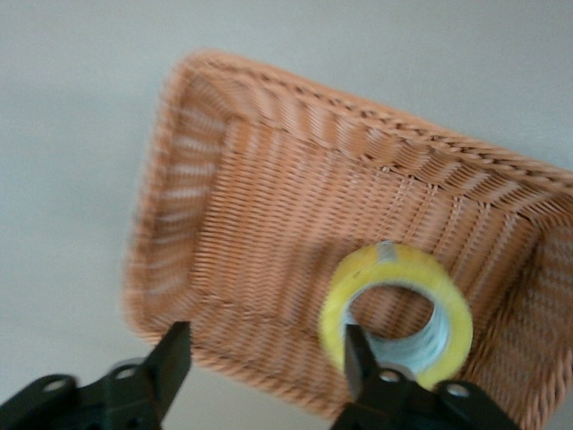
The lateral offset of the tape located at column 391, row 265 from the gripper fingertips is 8.6 cm to the right.
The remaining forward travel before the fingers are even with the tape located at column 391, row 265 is 9.5 cm.
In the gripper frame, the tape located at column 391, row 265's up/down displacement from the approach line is 1.9 cm up.
